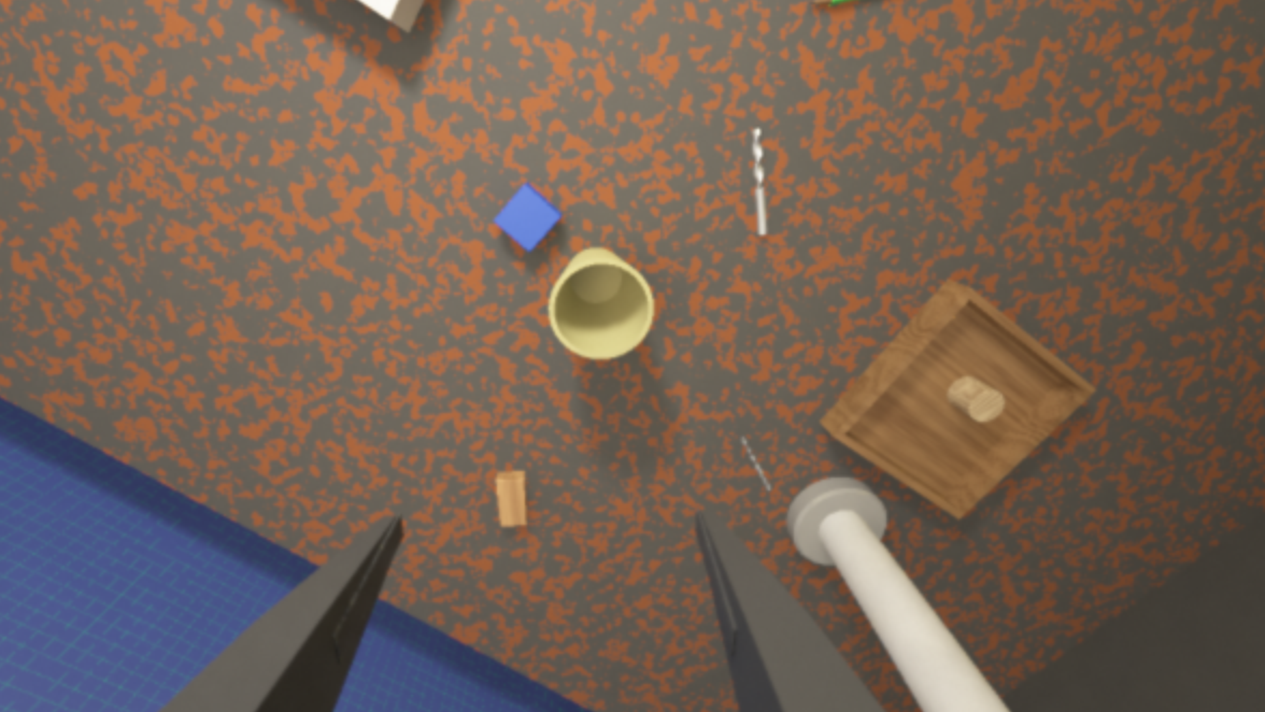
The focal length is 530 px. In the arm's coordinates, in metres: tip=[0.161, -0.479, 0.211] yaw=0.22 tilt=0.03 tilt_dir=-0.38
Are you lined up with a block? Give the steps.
Block: at (528, 218)
Spot straight below the gripper: (565, 279)
Offset right in the picture ≈ -0.027 m
Offset up in the picture ≈ 0.031 m
Picture right, in the arm's axes = (cos(yaw), sin(yaw)) = (cos(0.22), sin(0.22)) = (0.976, 0.218)
Picture up, in the arm's axes = (-sin(yaw), cos(yaw)) = (-0.218, 0.976)
Move = offset right × picture right + offset up × picture up = -0.027 × (0.976, 0.218) + 0.031 × (-0.218, 0.976) = (-0.033, 0.024) m
Target = tip + move = (0.161, -0.479) + (-0.033, 0.024) = (0.128, -0.455) m
Length of the move = √((-0.033)² + 0.024²) = 0.041 m
Lined up (within 0.02 m)? 0.041 ≥ 0.02, so no
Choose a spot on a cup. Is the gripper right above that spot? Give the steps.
Cup: at (601, 306)
Spot straight below the gripper: (565, 279)
Offset right in the picture ≈ 0.027 m
Offset up in the picture ≈ -0.041 m
Picture right, in the arm's axes = (cos(yaw), sin(yaw)) = (cos(0.22), sin(0.22)) = (0.976, 0.218)
Picture up, in the arm's axes = (-sin(yaw), cos(yaw)) = (-0.218, 0.976)
Move = offset right × picture right + offset up × picture up = 0.027 × (0.976, 0.218) + (-0.041) × (-0.218, 0.976) = (0.035, -0.034) m
Target = tip + move = (0.161, -0.479) + (0.035, -0.034) = (0.196, -0.513) m
Length of the move = √(0.035² + (-0.034)²) = 0.049 m
Lined up (within 0.02 m)? 0.049 ≥ 0.02, so no
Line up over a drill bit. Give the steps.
Drill bit: at (760, 190)
Spot straight below the gripper: (565, 279)
Offset right in the picture ≈ 0.150 m
Offset up in the picture ≈ 0.047 m
Picture right, in the arm's axes = (cos(yaw), sin(yaw)) = (cos(0.22), sin(0.22)) = (0.976, 0.218)
Picture up, in the arm's axes = (-sin(yaw), cos(yaw)) = (-0.218, 0.976)
Move = offset right × picture right + offset up × picture up = 0.150 × (0.976, 0.218) + 0.047 × (-0.218, 0.976) = (0.136, 0.079) m
Target = tip + move = (0.161, -0.479) + (0.136, 0.079) = (0.297, -0.400) m
Length of the move = √(0.136² + 0.079²) = 0.157 m
Lined up to begin with (within 0.02 m)? 0.157 ≥ 0.02, so no
